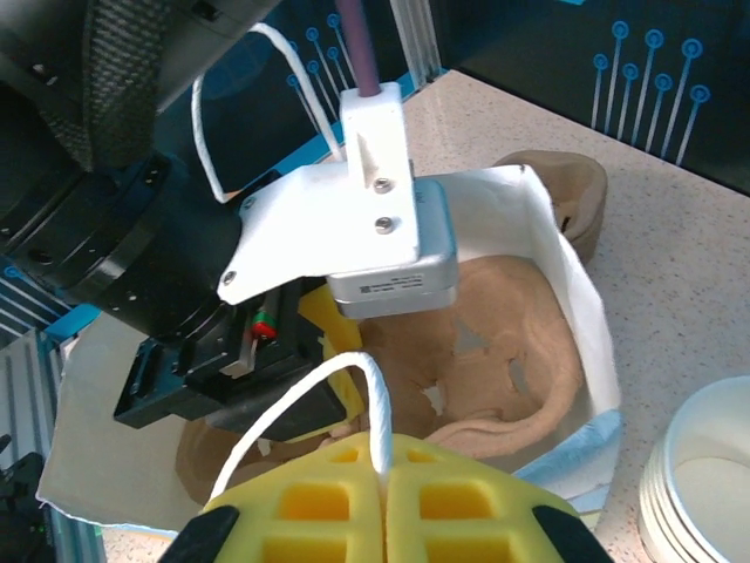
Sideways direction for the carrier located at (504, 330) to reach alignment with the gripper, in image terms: left.
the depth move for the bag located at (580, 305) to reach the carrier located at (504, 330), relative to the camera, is farther
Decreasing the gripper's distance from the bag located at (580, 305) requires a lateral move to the right.
